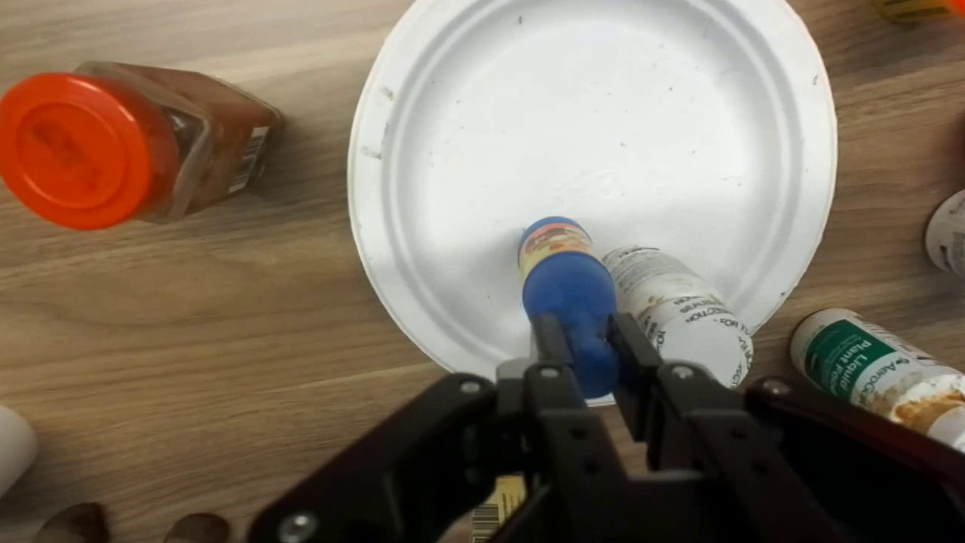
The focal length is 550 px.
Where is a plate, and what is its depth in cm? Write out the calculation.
Pixel: (603, 113)
Endpoints: (347, 188), (834, 188)
Apparent span = 834 - 347 = 487 px
Physical span ~ 21.7 cm
Depth = focal length * physical span / apparent span = 550 * 21.7 / 487 = 24.5 cm
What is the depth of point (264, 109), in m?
0.233
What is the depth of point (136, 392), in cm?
29.3
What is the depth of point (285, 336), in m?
0.286
